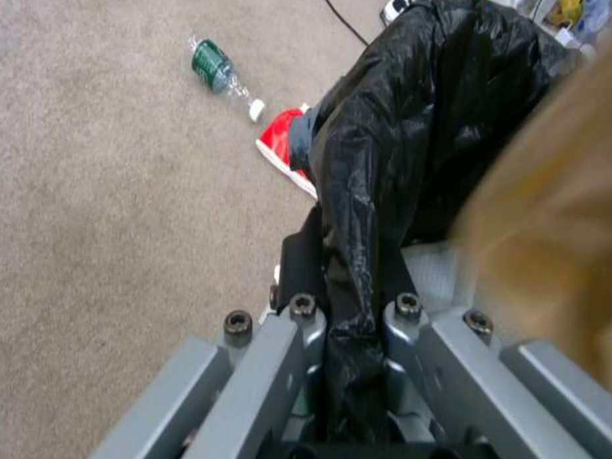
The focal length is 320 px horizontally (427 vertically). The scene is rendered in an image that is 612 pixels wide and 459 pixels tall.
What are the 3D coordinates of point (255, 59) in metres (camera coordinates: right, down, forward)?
(-0.119, -0.298, 0.751)

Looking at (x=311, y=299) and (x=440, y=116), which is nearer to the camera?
(x=311, y=299)

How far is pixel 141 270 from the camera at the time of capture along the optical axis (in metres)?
0.425

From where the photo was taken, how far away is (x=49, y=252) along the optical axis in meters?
0.397

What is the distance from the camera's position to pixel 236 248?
490 mm

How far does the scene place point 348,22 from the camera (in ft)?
3.359

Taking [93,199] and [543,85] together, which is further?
[93,199]

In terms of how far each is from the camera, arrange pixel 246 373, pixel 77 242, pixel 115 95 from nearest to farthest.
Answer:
1. pixel 246 373
2. pixel 77 242
3. pixel 115 95

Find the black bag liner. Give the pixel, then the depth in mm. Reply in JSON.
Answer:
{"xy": [411, 145], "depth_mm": 139}

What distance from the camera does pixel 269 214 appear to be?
542mm

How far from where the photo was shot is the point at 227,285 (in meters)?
0.456

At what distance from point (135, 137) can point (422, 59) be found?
51.9 cm

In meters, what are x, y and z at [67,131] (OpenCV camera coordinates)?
(-0.367, -0.112, 0.489)

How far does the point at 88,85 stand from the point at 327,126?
1.938 ft

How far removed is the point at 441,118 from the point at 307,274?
88 mm

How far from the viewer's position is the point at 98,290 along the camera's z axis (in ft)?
1.297

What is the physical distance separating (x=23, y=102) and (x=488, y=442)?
0.656 m

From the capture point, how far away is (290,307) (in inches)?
3.75
